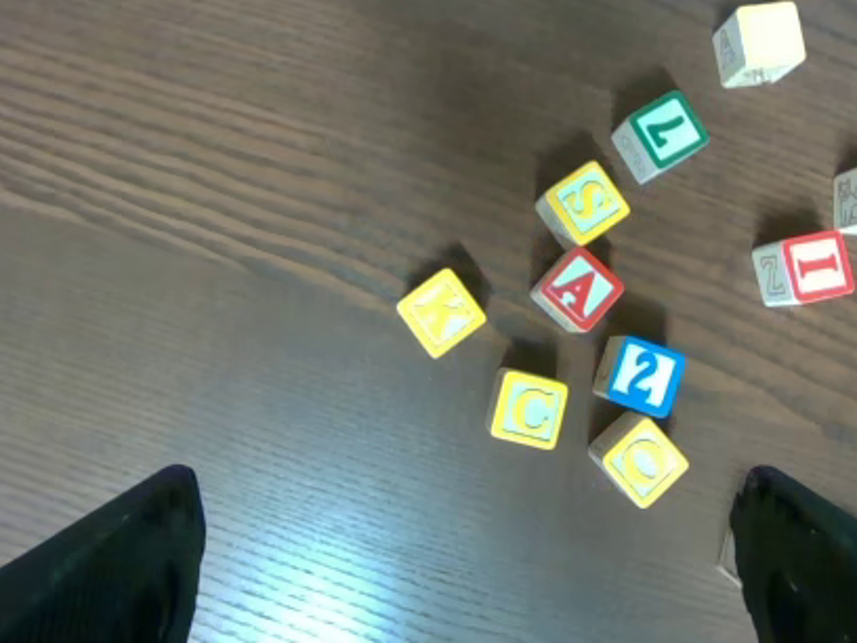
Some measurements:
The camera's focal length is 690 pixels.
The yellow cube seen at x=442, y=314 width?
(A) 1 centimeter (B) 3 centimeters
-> B
